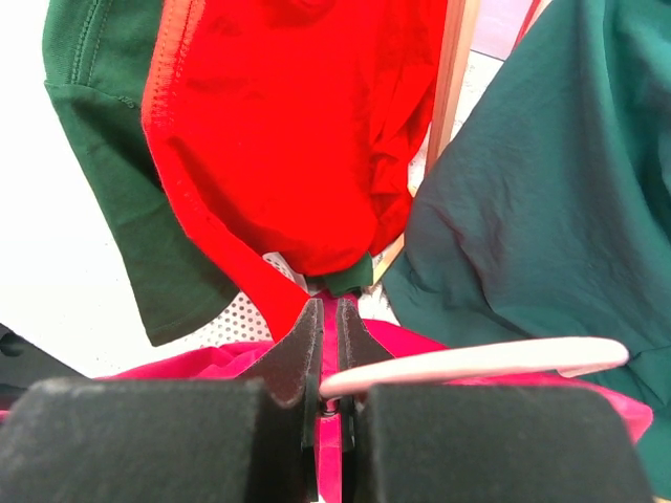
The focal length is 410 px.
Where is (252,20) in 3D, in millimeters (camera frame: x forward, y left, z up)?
(191, 39, 110)

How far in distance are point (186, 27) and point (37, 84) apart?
692mm

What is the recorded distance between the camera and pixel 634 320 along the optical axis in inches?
13.98

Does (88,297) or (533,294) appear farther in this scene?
(88,297)

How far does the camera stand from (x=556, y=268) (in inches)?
14.31

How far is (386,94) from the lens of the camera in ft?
1.590

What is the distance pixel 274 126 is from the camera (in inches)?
9.83

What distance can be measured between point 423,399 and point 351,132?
0.378m

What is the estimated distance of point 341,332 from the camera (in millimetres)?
109

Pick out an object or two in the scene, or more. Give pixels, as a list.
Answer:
- t-shirt (210, 362)
- hanger wire (482, 358)

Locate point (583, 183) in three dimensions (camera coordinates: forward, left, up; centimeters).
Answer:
(26.3, -16.0, 4.7)

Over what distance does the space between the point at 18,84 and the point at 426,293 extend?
70.7 centimetres

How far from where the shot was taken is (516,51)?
0.216 meters

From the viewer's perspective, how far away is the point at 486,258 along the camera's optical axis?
0.387 m

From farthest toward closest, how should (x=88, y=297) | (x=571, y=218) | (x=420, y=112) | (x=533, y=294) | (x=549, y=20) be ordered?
(x=88, y=297) → (x=420, y=112) → (x=533, y=294) → (x=571, y=218) → (x=549, y=20)

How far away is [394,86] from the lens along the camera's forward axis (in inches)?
19.11

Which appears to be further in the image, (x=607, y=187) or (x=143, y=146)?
(x=607, y=187)

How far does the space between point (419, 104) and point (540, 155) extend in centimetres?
26.4
